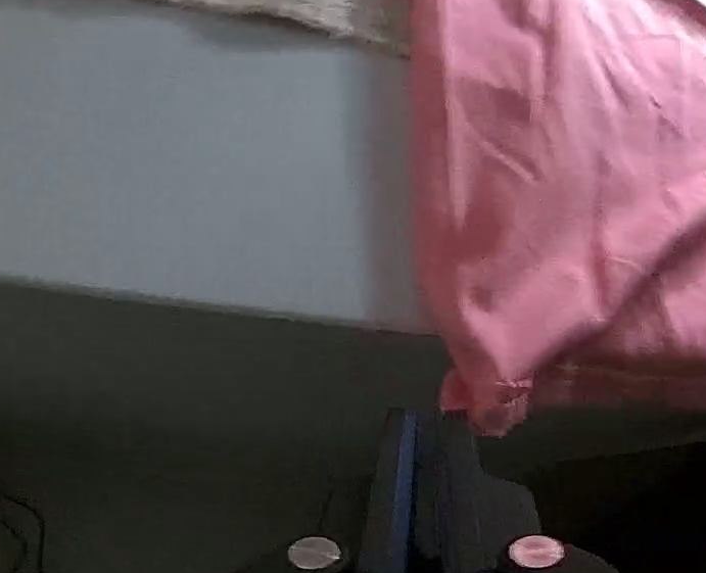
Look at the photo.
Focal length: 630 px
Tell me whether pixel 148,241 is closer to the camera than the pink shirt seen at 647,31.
Yes

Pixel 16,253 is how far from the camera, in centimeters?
14.6 centimeters

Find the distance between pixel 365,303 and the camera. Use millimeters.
167 millimeters

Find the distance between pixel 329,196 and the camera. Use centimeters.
17.4 centimeters

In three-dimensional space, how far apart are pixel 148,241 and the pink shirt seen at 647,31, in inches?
7.8 inches

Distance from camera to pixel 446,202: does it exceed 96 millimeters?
Yes

